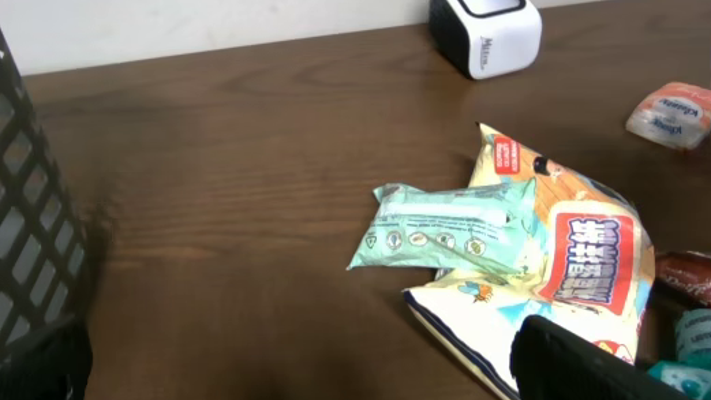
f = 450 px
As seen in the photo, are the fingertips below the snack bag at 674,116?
Yes.
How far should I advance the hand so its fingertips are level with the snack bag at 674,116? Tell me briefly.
About 11.4 inches.
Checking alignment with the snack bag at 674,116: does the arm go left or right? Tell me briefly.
Right.
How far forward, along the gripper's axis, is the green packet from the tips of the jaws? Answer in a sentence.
It's 6.8 inches.
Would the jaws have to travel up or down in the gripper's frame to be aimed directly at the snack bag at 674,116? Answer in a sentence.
It's down in the gripper's frame.
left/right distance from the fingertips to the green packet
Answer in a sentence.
That's 4.1 inches right.
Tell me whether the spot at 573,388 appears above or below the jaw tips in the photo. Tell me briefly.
In the photo, the spot at 573,388 is below the jaw tips.
